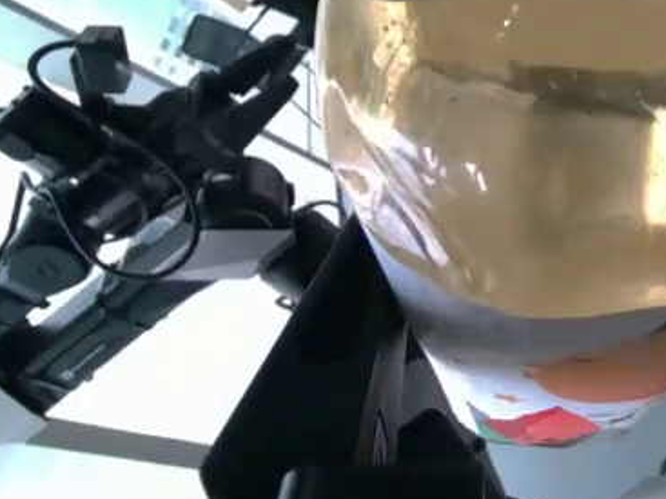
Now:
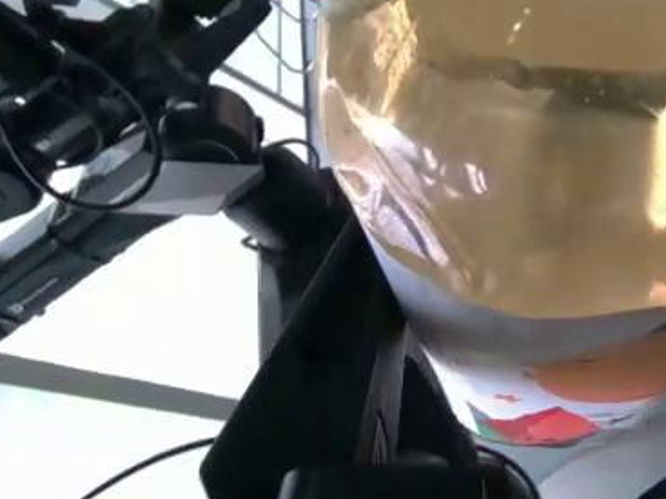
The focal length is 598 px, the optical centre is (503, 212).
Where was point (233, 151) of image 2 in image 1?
[266, 217]
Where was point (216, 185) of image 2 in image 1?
[251, 251]
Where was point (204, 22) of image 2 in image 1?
[238, 99]
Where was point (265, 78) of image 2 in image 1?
[297, 139]
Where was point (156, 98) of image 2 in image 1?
[195, 172]
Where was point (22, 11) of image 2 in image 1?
[76, 101]
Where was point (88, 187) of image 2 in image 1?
[133, 258]
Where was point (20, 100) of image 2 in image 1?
[74, 181]
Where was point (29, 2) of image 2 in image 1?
[83, 93]
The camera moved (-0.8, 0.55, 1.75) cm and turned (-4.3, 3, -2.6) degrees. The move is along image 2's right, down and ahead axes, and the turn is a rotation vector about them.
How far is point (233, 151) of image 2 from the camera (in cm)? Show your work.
In image 1: (266, 217)
Lens distortion: small
Corrected for the turn = (266, 217) rotated by (4.3, -3, 2.6) degrees = (229, 160)
Shift in y = 160 − 151 = 9 px, too small to triangulate
Estimated depth ≈ 48.1 cm
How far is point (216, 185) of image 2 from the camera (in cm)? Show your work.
In image 1: (251, 251)
Lens distortion: small
Corrected for the turn = (251, 251) rotated by (4.3, -3, 2.6) degrees = (213, 194)
Shift in y = 194 − 185 = 9 px, too small to triangulate
Estimated depth ≈ 47.6 cm
